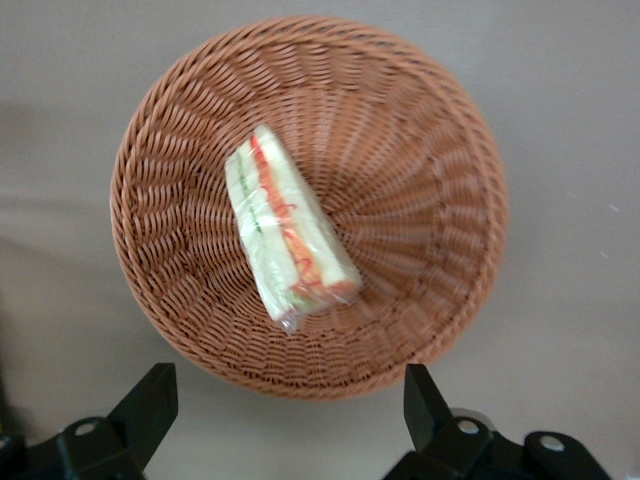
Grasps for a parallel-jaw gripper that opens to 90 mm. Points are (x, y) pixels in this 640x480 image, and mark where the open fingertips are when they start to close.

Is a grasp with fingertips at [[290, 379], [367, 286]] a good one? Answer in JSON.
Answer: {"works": false, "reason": "slips"}

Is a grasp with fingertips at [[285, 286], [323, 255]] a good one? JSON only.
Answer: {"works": false, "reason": "too_narrow"}

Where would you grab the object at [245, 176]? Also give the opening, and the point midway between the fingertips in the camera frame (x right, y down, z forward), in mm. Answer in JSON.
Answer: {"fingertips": [[259, 316], [345, 215]], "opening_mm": 87, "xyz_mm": [-14, 14, 241]}

